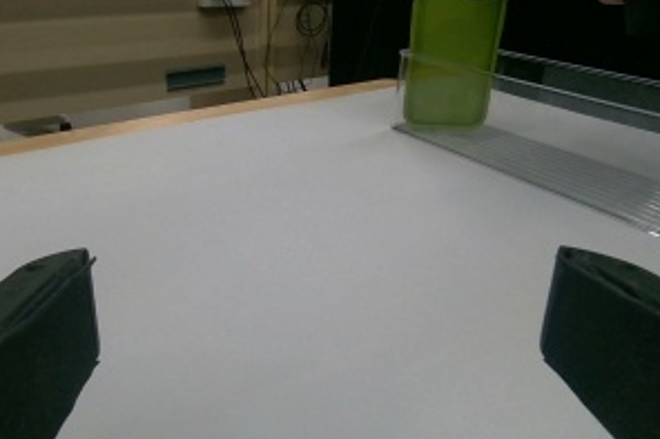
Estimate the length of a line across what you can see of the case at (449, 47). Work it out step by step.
Real size ≈ 7.6 cm
Endpoints: (410, 43), (496, 53)
Size in the image = √((496 − 410)² + (53 − 43)²) = 87 px
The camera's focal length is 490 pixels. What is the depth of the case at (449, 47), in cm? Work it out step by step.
Depth = focal length × real size ÷ size in the image = 490 × 7.6 ÷ 87 = 42.8 cm
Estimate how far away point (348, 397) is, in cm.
19.3
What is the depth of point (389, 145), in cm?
43.7
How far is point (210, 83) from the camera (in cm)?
161.6
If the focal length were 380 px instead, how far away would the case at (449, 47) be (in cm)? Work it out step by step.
Depth = focal length × real size ÷ size in the image = 380 × 7.6 ÷ 87 = 33.2 cm
